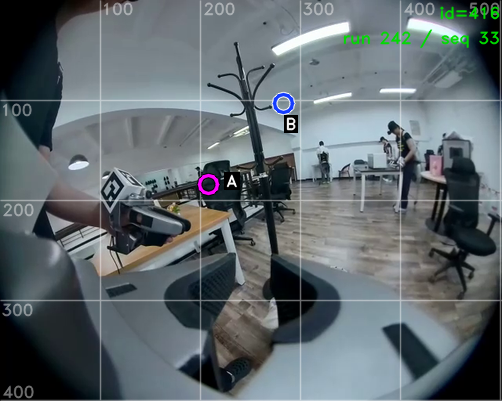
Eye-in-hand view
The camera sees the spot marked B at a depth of 3.57 metres.
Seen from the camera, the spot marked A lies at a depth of 1.10 metres.
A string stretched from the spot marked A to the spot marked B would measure 4.43 metres.
